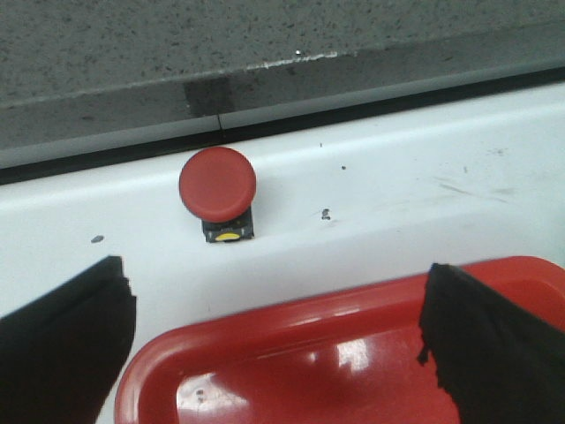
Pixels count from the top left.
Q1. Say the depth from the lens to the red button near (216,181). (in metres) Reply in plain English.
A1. The red button near (216,181) is at a depth of 0.216 metres.

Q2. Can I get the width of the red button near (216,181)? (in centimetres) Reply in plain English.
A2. Edge to edge, the red button near (216,181) spans 3.8 centimetres.

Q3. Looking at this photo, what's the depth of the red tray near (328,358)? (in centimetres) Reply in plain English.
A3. The distance from the camera to the red tray near (328,358) is 25.6 centimetres.

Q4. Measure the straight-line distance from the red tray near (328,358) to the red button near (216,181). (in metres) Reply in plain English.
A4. The 3D distance between the red tray near (328,358) and the red button near (216,181) comes to 0.126 metres.

